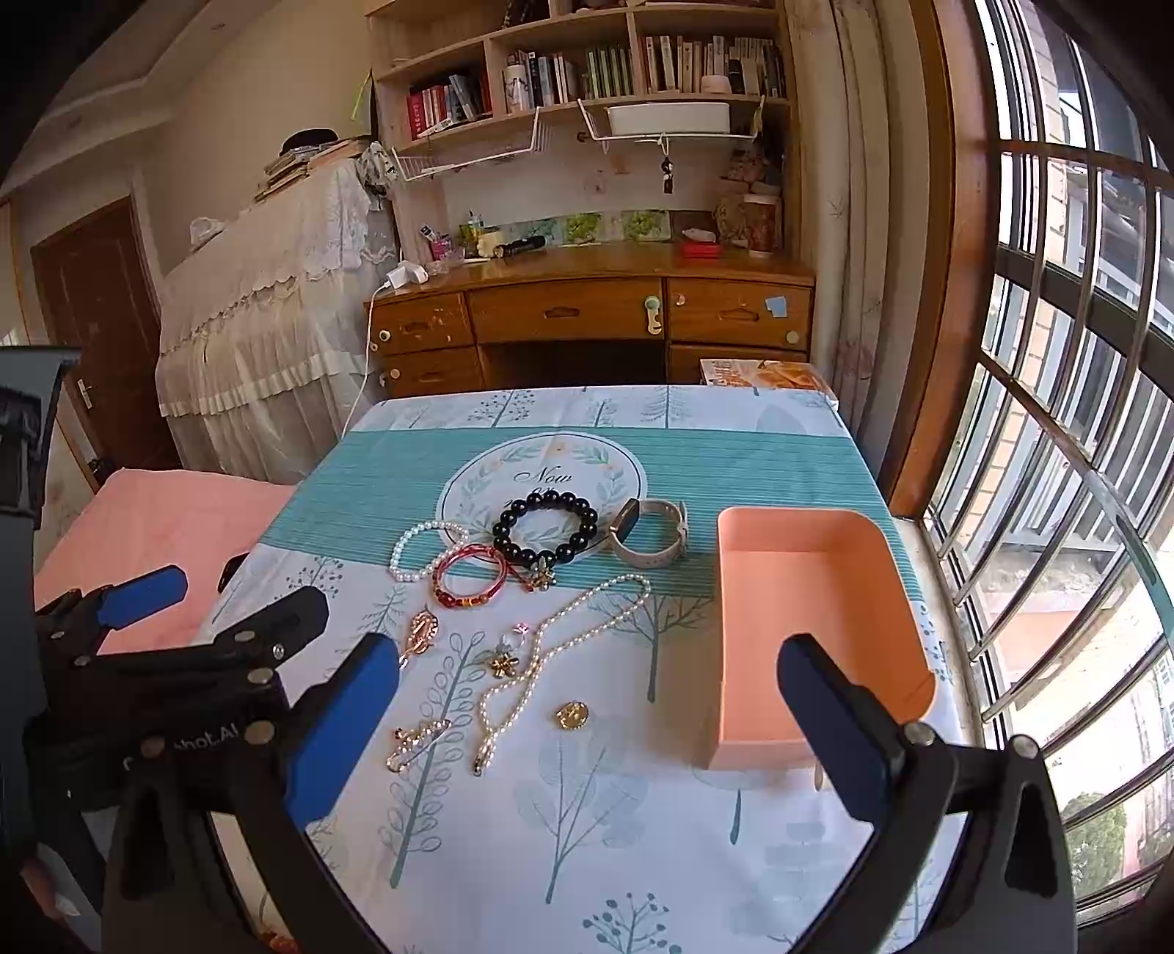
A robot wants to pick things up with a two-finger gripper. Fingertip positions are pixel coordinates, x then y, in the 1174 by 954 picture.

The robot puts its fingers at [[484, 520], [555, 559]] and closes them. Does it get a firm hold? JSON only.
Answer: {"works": false, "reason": "finger_hits_object"}

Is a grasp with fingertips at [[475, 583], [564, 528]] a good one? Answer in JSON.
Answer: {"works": false, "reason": "slips"}

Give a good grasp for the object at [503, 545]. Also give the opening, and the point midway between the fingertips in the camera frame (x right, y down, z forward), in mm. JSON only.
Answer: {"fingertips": [[489, 531], [558, 582]], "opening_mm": 90, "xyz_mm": [-55, 40, 361]}

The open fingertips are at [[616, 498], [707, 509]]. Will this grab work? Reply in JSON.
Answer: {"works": false, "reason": "slips"}

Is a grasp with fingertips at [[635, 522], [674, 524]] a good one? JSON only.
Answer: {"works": false, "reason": "too_narrow"}

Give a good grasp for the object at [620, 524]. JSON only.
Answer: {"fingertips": [[598, 537], [699, 534]]}

